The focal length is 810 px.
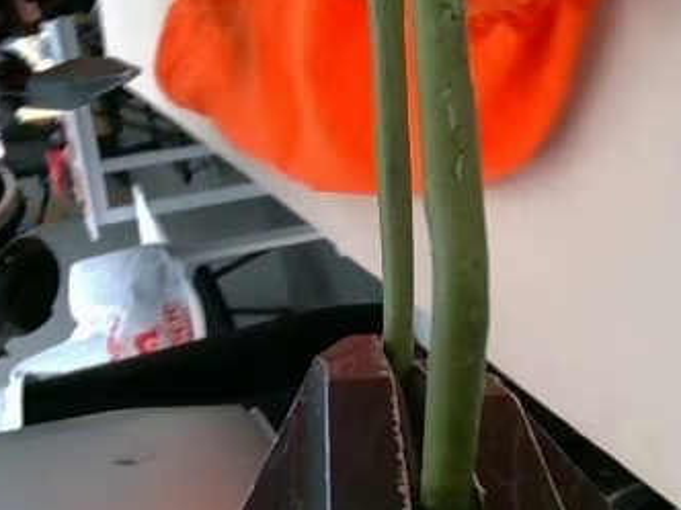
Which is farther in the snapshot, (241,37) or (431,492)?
(241,37)

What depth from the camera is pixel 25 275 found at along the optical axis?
17.95 inches

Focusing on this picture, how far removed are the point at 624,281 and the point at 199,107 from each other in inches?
9.66

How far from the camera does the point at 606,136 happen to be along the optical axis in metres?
0.189

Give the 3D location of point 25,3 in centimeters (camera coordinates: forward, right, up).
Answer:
(31.1, -11.8, 9.5)

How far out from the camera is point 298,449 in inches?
2.71

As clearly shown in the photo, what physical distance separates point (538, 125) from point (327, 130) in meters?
0.099

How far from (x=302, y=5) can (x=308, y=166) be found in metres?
0.059

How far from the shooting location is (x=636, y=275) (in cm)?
19.8

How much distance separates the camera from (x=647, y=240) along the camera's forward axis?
7.47 inches

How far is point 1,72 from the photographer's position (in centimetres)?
30.7

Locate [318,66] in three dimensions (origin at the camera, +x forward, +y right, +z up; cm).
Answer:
(27.3, -0.7, 6.2)

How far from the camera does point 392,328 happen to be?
87 mm

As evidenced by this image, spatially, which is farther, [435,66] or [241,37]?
[241,37]

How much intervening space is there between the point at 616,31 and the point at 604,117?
20 millimetres

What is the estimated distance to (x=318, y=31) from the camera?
0.267 metres

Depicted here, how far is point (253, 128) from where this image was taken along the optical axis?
34.3cm

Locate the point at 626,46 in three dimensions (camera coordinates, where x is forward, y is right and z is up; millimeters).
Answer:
(176, 61, 44)

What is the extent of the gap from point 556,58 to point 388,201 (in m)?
0.115
